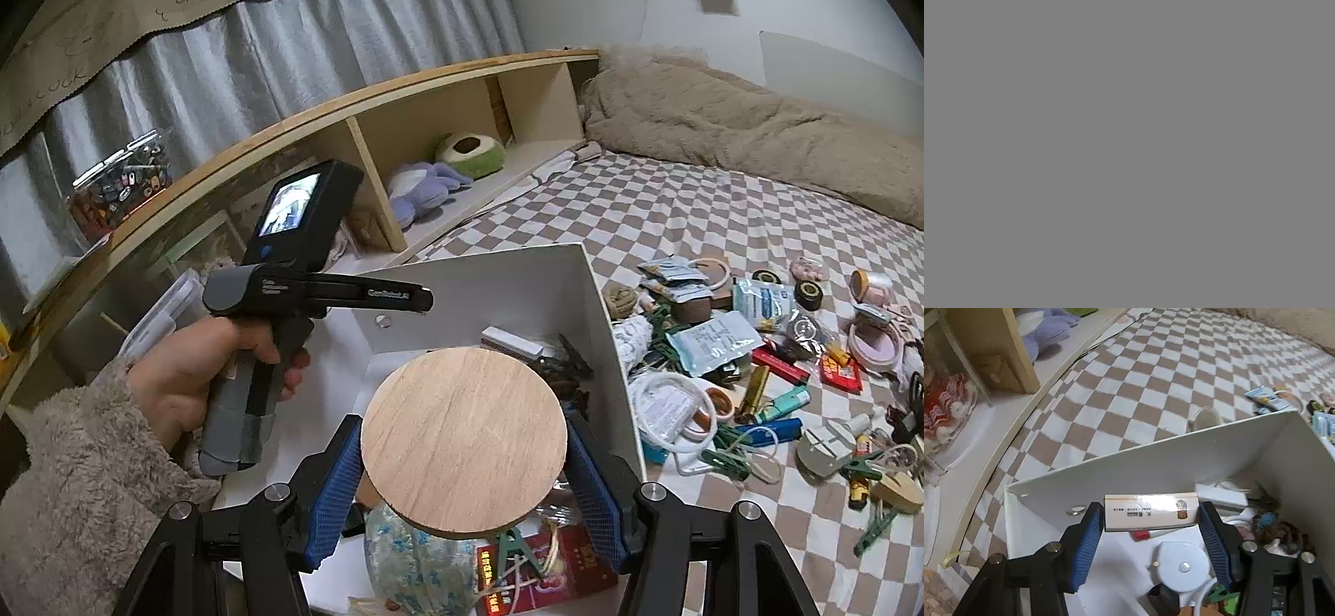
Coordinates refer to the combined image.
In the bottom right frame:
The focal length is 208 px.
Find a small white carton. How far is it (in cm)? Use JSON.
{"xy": [1151, 512], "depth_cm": 10.9}
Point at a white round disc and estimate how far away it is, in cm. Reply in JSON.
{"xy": [1181, 566], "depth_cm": 17.6}
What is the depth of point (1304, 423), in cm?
16.3
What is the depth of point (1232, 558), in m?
0.071
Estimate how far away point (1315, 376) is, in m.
0.443
